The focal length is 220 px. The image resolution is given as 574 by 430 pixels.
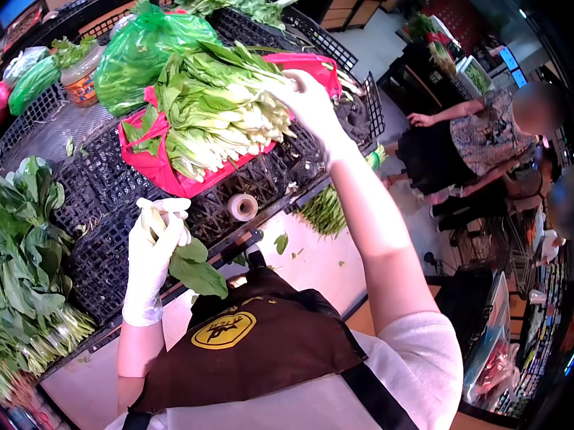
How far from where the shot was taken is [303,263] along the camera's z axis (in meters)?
1.36

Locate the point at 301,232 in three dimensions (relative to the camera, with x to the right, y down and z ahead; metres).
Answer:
(0.094, 0.114, 1.406)

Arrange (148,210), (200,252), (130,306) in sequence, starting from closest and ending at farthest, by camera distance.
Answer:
(148,210)
(130,306)
(200,252)

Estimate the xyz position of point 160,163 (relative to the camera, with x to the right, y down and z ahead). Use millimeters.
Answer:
(-250, -103, 379)

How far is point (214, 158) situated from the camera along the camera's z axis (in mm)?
389

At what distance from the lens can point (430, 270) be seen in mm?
1627

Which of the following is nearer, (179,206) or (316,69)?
(179,206)

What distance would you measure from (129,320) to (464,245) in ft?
9.54

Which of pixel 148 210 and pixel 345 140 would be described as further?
pixel 345 140

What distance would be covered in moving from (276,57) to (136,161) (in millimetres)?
428

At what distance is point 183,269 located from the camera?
267 mm

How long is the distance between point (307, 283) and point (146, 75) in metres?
1.32

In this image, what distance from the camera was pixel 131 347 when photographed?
0.684 ft

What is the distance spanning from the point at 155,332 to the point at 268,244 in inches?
43.47

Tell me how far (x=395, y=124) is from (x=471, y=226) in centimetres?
146.2

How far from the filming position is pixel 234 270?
124.5cm

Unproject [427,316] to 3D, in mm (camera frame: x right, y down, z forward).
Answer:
(159, 111, 190)

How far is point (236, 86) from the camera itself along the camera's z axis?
32.2 centimetres

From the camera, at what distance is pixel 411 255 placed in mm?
259

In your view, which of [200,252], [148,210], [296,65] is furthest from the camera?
[296,65]

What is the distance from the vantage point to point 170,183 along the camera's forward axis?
0.41 metres

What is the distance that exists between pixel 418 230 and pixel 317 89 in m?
1.99

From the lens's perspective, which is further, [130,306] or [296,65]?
[296,65]
